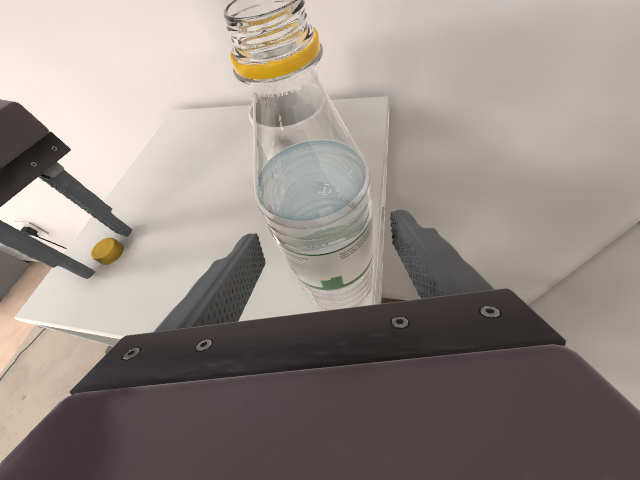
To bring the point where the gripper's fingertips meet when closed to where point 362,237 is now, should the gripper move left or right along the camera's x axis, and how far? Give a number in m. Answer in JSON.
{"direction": "right", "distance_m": 0.021}

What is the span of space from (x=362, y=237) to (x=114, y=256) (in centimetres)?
31.3

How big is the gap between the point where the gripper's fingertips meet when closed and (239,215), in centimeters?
17.8

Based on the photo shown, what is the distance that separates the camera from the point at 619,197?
51.8 cm

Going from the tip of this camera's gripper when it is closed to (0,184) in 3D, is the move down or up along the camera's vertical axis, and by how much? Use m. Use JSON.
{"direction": "up", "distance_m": 0.043}

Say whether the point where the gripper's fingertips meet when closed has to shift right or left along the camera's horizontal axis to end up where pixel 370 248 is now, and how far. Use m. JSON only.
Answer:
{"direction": "right", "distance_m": 0.030}

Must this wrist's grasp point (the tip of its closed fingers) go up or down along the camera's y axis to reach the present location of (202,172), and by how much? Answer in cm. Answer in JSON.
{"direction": "up", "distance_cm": 9.5}

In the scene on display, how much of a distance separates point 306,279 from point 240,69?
12.7 cm

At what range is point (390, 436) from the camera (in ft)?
0.140

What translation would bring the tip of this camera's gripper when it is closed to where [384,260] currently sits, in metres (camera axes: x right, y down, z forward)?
(0.203, 0.067, 0.693)

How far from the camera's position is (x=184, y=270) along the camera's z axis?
299 mm

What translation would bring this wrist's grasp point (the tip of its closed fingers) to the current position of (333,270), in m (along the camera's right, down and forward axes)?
(0.005, 0.019, -0.019)

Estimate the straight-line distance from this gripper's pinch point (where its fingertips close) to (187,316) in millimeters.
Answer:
102

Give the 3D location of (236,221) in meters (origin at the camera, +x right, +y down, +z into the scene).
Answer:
(-0.099, -0.022, 0.325)

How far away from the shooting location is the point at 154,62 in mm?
454

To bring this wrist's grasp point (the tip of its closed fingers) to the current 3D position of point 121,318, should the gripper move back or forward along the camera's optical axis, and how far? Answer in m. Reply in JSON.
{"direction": "forward", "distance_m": 0.094}

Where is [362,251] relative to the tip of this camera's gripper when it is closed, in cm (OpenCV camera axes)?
(2.3, 0.8, -1.8)

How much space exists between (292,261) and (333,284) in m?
0.034

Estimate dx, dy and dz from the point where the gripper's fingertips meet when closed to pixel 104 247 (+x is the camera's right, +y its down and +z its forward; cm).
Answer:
(-25.6, 1.0, 13.6)

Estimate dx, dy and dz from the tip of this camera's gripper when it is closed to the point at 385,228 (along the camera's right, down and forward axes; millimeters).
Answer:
(172, -30, 546)
